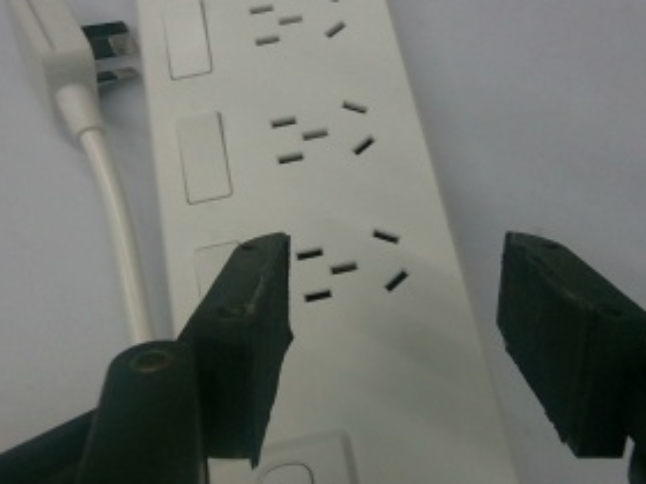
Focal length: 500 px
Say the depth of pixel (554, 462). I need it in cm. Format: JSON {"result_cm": 15.2}
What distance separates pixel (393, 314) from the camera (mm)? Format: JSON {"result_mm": 142}
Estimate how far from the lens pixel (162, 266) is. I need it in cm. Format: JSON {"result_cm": 17.5}
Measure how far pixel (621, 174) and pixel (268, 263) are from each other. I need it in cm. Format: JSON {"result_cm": 15.0}
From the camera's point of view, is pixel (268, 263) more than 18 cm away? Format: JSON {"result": false}
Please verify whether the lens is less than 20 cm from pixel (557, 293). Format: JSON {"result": true}
